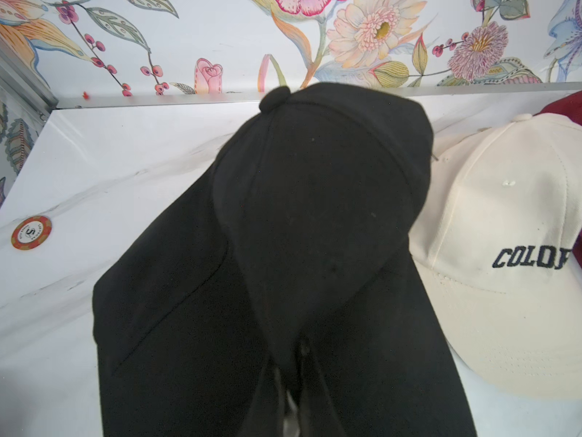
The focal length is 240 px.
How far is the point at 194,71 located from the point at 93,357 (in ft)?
1.24

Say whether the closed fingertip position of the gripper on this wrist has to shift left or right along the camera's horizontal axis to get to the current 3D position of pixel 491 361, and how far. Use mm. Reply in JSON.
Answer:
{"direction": "right", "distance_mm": 172}

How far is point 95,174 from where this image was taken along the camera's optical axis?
1.068ft

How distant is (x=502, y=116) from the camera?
1.223 ft

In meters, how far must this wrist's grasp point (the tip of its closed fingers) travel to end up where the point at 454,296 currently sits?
0.21

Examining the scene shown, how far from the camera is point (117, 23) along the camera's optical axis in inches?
13.02

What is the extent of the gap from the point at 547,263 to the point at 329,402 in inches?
9.79

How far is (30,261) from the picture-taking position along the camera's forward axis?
0.902ft

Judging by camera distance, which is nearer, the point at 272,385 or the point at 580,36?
the point at 272,385

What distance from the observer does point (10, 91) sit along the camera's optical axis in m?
0.37

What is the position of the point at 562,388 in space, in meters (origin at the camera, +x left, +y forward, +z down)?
(-0.213, 0.192, 0.124)

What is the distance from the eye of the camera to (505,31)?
14.74 inches

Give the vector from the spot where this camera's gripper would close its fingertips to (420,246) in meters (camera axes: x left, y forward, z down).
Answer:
(-0.132, 0.154, -0.022)

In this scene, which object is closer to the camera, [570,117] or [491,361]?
[491,361]

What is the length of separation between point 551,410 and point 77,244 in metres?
0.50

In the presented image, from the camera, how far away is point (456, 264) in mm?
229

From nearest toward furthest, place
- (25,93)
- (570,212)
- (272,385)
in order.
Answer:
1. (272,385)
2. (570,212)
3. (25,93)

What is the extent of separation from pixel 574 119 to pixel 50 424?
1.996 feet

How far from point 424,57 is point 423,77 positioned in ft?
0.11

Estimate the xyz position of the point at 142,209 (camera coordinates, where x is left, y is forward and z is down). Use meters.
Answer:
(0.183, 0.304, -0.011)

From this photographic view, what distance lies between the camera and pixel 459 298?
231mm

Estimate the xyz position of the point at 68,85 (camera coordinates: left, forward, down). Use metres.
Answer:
(0.360, 0.396, -0.202)

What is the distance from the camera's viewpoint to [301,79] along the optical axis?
41.0 cm

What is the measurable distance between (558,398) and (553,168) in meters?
0.17

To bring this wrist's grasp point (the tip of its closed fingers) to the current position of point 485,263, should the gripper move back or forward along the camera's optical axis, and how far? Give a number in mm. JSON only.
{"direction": "forward", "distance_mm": 123}

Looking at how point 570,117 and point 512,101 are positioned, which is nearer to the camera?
point 570,117

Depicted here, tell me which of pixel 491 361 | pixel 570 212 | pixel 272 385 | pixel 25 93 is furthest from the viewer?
pixel 25 93
